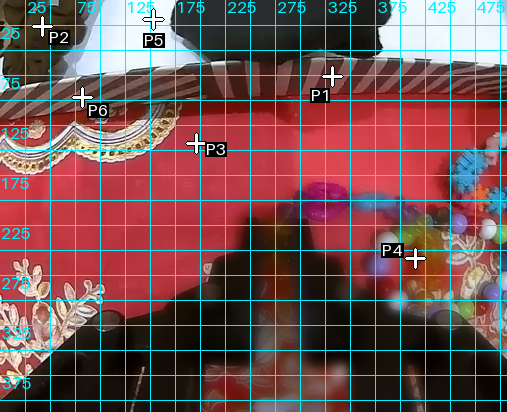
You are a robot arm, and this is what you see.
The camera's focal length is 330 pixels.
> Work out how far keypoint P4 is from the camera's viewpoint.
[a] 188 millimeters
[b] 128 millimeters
[b]
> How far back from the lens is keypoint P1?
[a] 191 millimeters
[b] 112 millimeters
[b]
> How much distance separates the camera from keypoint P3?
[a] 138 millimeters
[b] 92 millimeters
[a]
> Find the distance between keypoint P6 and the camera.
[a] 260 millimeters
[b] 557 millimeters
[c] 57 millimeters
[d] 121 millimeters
[d]
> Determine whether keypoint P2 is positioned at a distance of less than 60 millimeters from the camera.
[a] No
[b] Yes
[a]
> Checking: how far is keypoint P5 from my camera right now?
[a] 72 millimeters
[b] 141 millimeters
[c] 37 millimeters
[b]
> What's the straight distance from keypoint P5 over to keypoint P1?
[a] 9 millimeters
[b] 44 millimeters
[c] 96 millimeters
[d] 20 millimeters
[c]
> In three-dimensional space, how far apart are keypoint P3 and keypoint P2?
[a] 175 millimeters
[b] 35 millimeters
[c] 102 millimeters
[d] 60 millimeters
[c]
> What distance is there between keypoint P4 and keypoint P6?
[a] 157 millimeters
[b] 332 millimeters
[a]
